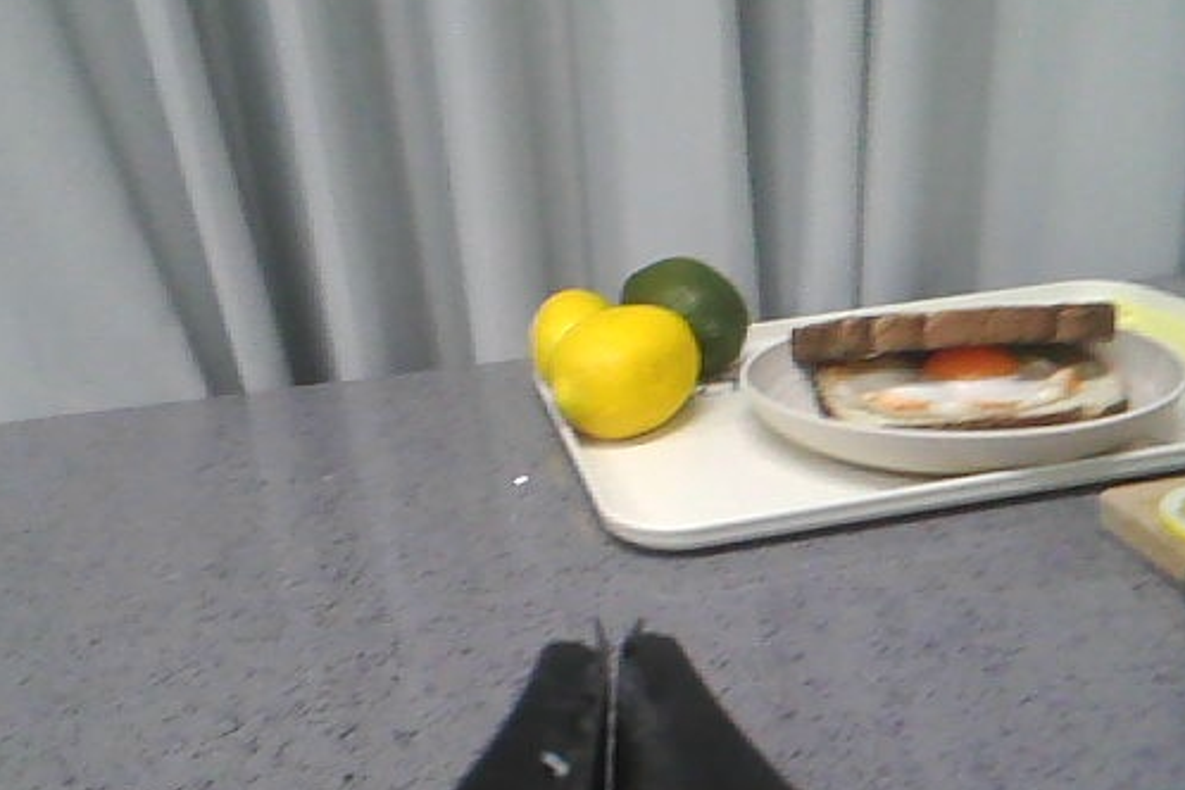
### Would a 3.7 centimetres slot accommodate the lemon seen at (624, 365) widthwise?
no

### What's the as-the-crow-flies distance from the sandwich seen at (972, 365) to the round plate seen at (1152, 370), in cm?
Just about 8.9 centimetres.

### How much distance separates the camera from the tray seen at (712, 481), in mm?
I'd estimate 520 millimetres.

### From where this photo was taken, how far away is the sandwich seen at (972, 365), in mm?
It's about 537 millimetres away.

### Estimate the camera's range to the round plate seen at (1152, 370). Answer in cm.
Close to 55.1 centimetres.

